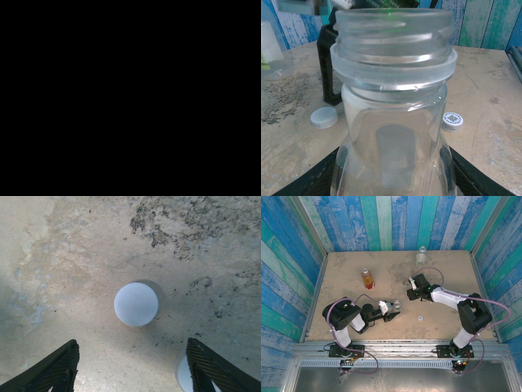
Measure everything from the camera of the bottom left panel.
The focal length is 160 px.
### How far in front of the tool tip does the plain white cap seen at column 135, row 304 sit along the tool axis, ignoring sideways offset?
2.1 in.

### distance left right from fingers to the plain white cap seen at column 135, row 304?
Right: 0.1 in.

